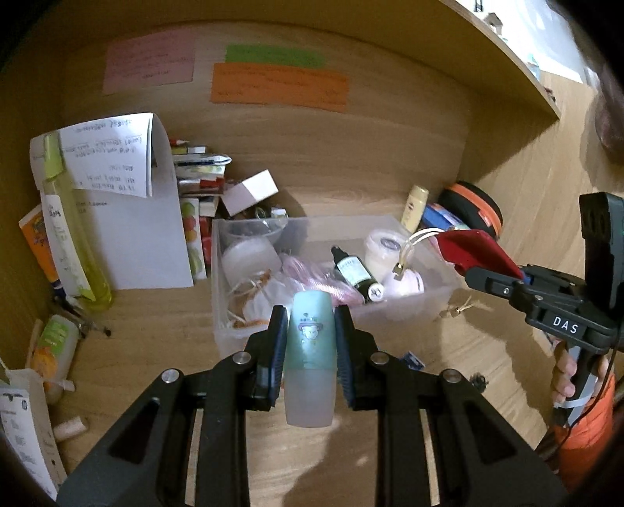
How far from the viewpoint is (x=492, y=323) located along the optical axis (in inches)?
11.08

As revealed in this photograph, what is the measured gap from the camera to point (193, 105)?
0.261 metres

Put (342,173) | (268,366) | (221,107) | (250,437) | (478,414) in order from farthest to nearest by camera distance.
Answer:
(342,173) > (221,107) > (250,437) > (268,366) > (478,414)

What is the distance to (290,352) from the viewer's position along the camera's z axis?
0.105 m

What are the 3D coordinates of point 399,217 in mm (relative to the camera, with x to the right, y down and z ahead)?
(193, -76, 499)

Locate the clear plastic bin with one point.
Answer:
[222, 312]

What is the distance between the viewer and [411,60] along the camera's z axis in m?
0.296

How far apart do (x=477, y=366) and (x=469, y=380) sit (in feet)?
0.094

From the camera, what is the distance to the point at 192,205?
0.246 meters

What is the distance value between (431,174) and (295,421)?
51.5 centimetres

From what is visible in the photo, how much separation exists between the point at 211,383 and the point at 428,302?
225 mm

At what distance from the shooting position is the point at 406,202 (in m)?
0.482

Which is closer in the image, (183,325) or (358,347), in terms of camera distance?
(358,347)

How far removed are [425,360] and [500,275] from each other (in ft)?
0.463

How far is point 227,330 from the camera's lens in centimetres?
15.1

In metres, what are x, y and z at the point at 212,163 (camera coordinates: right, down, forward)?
(-0.116, -0.104, 0.251)

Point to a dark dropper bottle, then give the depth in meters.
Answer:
(357, 271), 0.279 meters

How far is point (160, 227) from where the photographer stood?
224 mm

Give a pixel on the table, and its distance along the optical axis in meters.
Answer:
[156, 312], 0.234 meters

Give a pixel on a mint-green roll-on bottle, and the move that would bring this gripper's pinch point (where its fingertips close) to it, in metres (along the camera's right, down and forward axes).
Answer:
[310, 351], offset (0.000, 0.010, -0.028)

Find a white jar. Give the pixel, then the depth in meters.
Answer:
[384, 250], 0.279 meters

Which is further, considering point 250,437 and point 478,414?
point 250,437
